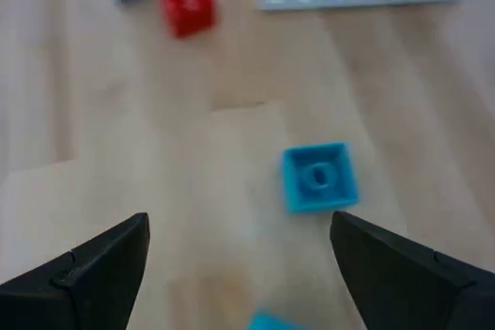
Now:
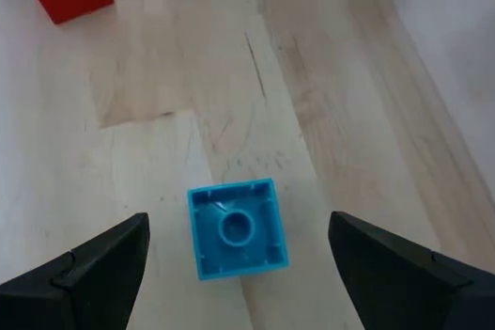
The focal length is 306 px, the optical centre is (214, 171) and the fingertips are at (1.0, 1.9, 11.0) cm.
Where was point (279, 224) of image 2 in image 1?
[351, 172]
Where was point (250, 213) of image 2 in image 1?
[328, 166]
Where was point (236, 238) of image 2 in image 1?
[319, 182]
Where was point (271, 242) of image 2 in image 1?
[345, 186]
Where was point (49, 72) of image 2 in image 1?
[173, 72]
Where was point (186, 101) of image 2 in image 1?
[273, 94]
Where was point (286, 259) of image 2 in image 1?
[356, 196]
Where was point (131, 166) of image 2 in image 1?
[235, 137]
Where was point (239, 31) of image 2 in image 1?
[312, 44]
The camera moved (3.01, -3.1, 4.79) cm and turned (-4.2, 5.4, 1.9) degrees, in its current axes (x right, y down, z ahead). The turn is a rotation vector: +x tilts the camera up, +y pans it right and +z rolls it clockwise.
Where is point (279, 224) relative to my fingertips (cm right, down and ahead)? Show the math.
Same point in image 1: (351, 172)
Lens distortion: small
Without the rotation = (351, 172) rotated by (4.2, -5.4, -1.9) degrees = (318, 146)
Disparity in y = 146 − 224 = -78 px
Pixels from centre = 146 − 171 = -25 px
Depth = (focal length × move down − pixels from centre × move ahead) / disparity = (306 × (-3.1) − (-25) × 4.79) / (-78) = (-948.6 − (-119.75)) / (-78) = -828.85 / (-78) = 10.6 cm
Right of the camera = (x − centre x) × depth / focal length = (279 − 214) × 10.6 / 306 = 2.3 cm
Down from the camera = (y − centre y) × depth / focal length = (224 − 171) × 10.6 / 306 = 1.8 cm
From the fingertips = (right, down, depth) − fingertips = (2.3, 1.8, 10.6) − (1.0, 1.9, 11.0) = (1.3, -0.1, -0.4) cm
Between the fingers? yes
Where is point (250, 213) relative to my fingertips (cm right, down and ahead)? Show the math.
Same point in image 1: (328, 166)
Lens distortion: small
Without the rotation = (328, 166) rotated by (4.2, -5.4, -1.9) degrees = (296, 141)
Disparity in y = 141 − 213 = -72 px
Pixels from centre = 141 − 171 = -30 px
Depth = (focal length × move down − pixels from centre × move ahead) / disparity = (306 × (-3.1) − (-30) × 4.79) / (-72) = (-948.6 − (-143.7)) / (-72) = -804.9 / (-72) = 11.2 cm
Right of the camera = (x − centre x) × depth / focal length = (250 − 214) × 11.2 / 306 = 1.3 cm
Down from the camera = (y − centre y) × depth / focal length = (213 − 171) × 11.2 / 306 = 1.5 cm
From the fingertips = (right, down, depth) − fingertips = (1.3, 1.5, 11.2) − (1.0, 1.9, 11.0) = (0.3, -0.4, 0.2) cm
Between the fingers? yes
